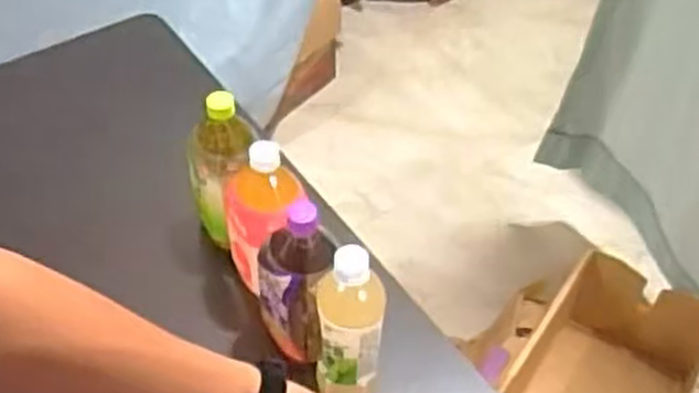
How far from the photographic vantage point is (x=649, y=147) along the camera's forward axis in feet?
5.652

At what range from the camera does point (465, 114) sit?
225.2 cm

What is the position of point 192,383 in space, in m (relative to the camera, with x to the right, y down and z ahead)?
(-0.097, 0.115, 0.508)

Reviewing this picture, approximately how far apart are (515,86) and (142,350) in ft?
6.340

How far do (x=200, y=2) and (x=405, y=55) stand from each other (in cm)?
68.6

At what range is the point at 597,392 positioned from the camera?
1.557 metres

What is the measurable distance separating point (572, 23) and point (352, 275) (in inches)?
73.30

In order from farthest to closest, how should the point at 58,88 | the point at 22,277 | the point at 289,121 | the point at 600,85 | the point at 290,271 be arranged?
the point at 289,121
the point at 600,85
the point at 58,88
the point at 290,271
the point at 22,277

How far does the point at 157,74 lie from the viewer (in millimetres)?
1282

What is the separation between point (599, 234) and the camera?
6.383ft

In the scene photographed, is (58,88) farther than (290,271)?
Yes

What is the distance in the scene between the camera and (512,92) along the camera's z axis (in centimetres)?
229.2

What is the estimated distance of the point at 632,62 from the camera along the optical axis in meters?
1.676

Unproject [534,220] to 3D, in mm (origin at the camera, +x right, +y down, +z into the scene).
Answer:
(425, 59, 2000)

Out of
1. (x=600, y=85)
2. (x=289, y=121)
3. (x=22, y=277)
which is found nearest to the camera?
(x=22, y=277)

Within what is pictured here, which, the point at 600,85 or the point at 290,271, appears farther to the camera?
the point at 600,85

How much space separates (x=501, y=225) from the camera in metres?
1.977

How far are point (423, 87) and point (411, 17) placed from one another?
0.893ft

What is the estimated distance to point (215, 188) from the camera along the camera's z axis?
0.965m

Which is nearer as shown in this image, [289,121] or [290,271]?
[290,271]

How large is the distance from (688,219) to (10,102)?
126.4 cm

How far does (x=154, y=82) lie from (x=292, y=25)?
0.783 metres

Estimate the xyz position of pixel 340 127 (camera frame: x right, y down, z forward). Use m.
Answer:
(-0.027, -0.173, 2.212)
